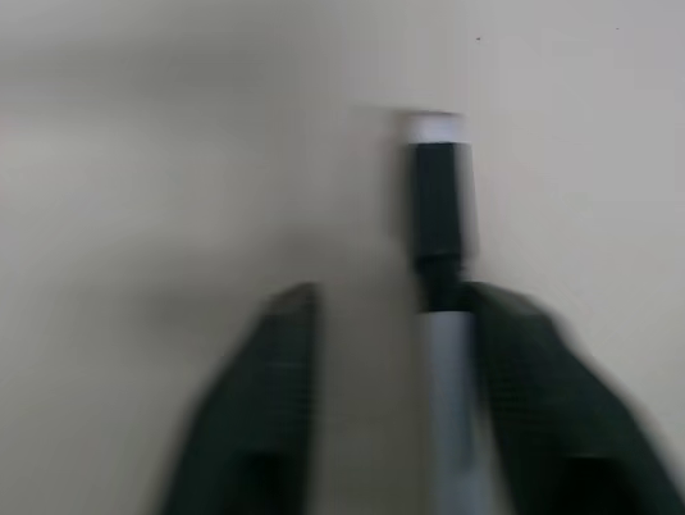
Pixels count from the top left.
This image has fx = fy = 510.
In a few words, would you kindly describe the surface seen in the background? A plain, pale, off-white surface
dist the surface at [409, 54] to the surface at [336, 338]? 7.2cm
how far the white marker seen at [441, 331] from the surface at [305, 251] 3.3cm
From this vantage point, how far off is the white marker seen at [441, 331]? 10.2cm
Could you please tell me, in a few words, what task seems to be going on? Picking up or placing a marker
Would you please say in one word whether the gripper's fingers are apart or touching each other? Apart
